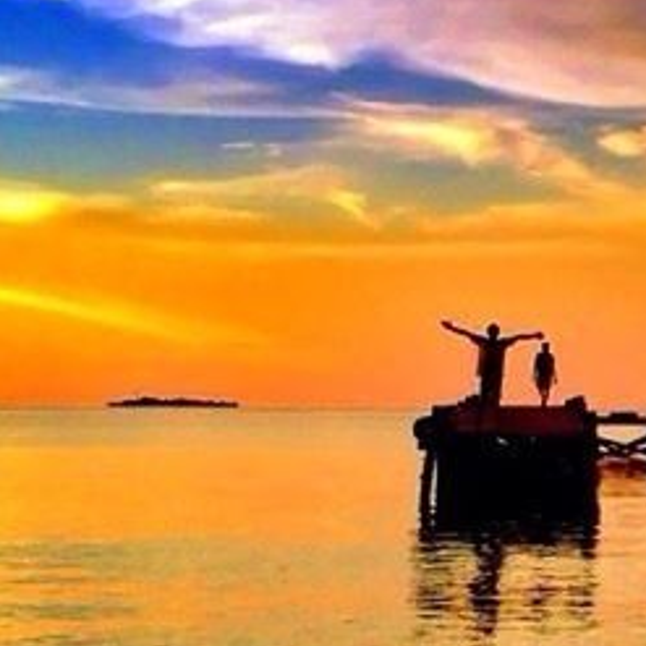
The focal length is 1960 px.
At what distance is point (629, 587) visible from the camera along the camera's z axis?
4826 centimetres

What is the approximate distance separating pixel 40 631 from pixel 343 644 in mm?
6521

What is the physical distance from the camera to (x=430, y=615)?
140 feet

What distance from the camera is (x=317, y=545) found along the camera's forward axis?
6485 centimetres

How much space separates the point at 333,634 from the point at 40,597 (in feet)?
34.4

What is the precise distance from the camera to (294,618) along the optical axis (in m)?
42.4

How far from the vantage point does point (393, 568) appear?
54.8 m

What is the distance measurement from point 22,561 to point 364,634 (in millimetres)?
21849

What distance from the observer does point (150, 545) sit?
214 ft

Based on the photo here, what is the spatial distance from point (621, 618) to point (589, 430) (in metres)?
26.2

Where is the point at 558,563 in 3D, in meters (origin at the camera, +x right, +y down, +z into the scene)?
(6.50, 6.63, 54.31)

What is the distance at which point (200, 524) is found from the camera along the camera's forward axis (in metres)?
76.7

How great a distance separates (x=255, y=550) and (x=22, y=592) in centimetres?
1461

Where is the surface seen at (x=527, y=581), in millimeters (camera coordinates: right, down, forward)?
(5103, 6454, 49227)

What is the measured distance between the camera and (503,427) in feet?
220

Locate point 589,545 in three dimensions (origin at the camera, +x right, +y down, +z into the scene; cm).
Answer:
(825, 686, 6076)

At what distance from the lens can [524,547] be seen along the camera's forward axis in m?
59.6
